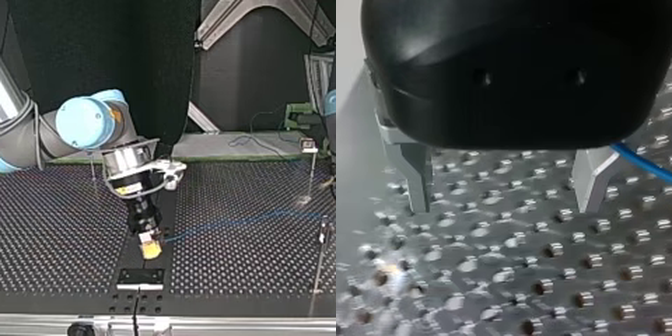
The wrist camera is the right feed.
Let me know the depth of the spot at pixel [562, 244]. 22.7 cm.
What distance separates the spot at pixel [444, 245] from the camera? 22.6 cm.
What's the range from the camera to the spot at pixel [392, 280]? 21.7 cm.
Determine the distance from the spot at pixel [392, 280] to the spot at pixel [562, 244]. 9.1 cm.
Does the spot at pixel [385, 252] fall at a range of less than 9.4 cm from the camera? (Y/N) N.
How far is the spot at pixel [630, 298] from where the picture was taken? 21.4 cm.
How far does the camera sit from the spot at pixel [391, 269]? 22.0 cm.
Kindly provide the distance between the spot at pixel [385, 252] and the spot at pixel [444, 245]. 3.2 cm.
